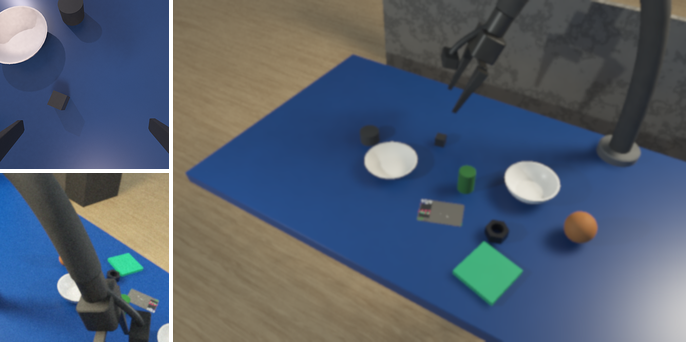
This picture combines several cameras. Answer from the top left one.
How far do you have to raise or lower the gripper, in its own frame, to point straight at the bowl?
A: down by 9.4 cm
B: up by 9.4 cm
B
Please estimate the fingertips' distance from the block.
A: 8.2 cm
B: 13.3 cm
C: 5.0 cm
A
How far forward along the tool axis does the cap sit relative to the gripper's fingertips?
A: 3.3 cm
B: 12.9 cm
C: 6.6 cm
B
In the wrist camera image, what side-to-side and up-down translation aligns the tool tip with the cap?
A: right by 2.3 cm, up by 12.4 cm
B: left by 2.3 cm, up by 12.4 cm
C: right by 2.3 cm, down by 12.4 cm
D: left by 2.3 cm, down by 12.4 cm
B
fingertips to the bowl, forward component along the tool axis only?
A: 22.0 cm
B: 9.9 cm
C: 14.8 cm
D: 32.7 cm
C
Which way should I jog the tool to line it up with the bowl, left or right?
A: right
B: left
B
